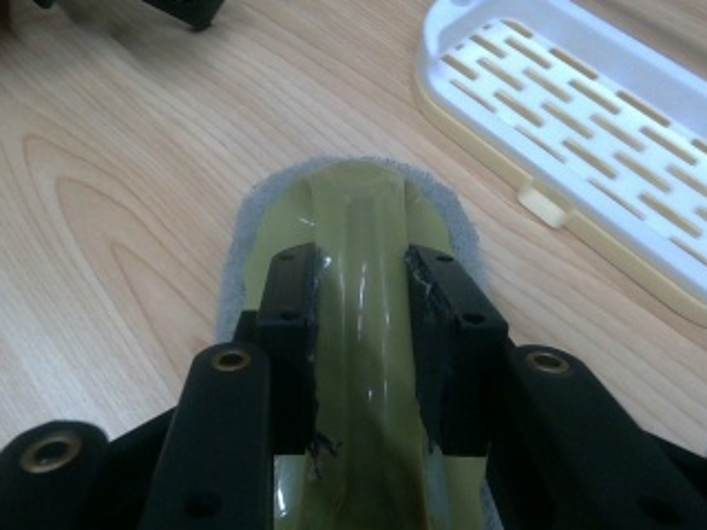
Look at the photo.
Depth of the raised handle at 359,221 from the viewer?
A. 10.4 cm B. 2.3 cm C. 4.9 cm
A. 10.4 cm

I'd like the distance from the camera to point 76,173.
A. 2.1 cm B. 17.7 cm C. 4.3 cm D. 8.7 cm
B. 17.7 cm

How far does the camera sit from point 69,69?
A. 12.5 cm B. 19.9 cm C. 4.9 cm D. 7.9 cm
B. 19.9 cm

Under 8 cm from the camera, point 186,149?
A. No B. Yes
A. No

What's the z-distance of point 160,394 from the camera?
A. 5.2 cm B. 14.4 cm C. 8.6 cm
B. 14.4 cm

In this picture, how far from the camera is point 621,277?
A. 29.7 cm B. 17.4 cm
B. 17.4 cm

What is the depth value of point 248,146?
A. 32.2 cm B. 10.9 cm C. 18.7 cm
C. 18.7 cm

distance camera point 635,173
A. 35.2 cm B. 9.0 cm C. 17.8 cm D. 69.8 cm
C. 17.8 cm

